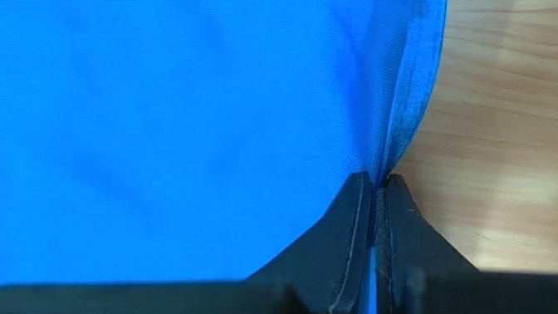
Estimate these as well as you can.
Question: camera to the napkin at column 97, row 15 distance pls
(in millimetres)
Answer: Roughly 167 mm

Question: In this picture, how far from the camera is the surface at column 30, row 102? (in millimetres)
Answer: Roughly 183 mm

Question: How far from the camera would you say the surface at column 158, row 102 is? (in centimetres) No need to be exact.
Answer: Roughly 18 cm

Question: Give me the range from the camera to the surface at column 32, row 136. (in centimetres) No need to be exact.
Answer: Roughly 19 cm

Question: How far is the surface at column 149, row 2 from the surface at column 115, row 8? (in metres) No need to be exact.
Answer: Roughly 0.01 m

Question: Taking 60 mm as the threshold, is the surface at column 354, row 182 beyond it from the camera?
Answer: Yes

